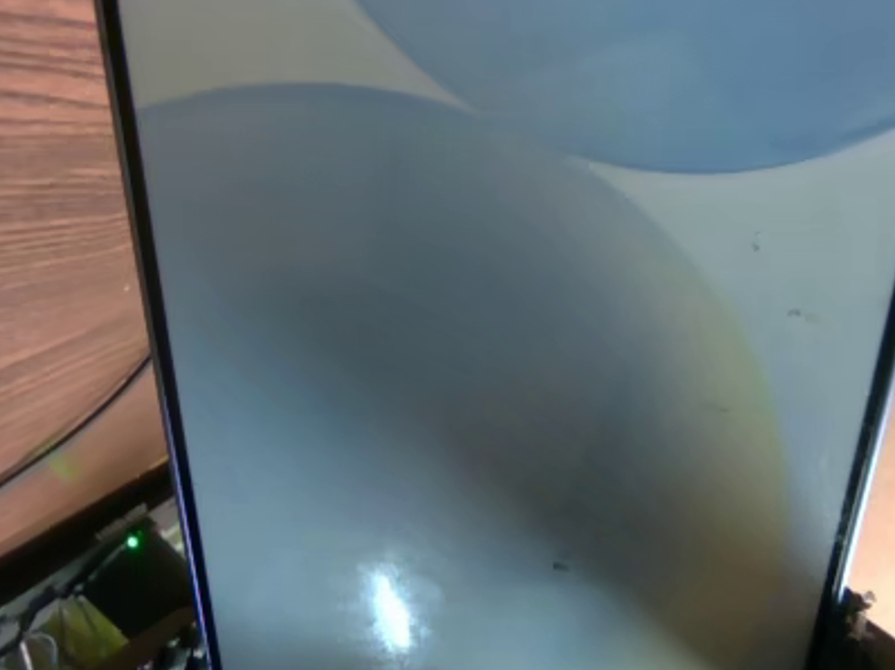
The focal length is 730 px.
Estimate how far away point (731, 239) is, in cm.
6.8
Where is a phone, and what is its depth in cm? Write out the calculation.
Position in the image: (534, 205)
Opposite edges: (160, 386), (889, 386)
Span in the image = 889 − 160 = 729 px
Actual span ≈ 7.5 cm
Distance from the camera = focal length × actual span / span in the image = 730 × 7.5 / 729 = 7.5 cm
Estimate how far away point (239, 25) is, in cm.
6.2
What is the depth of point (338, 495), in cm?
8.1
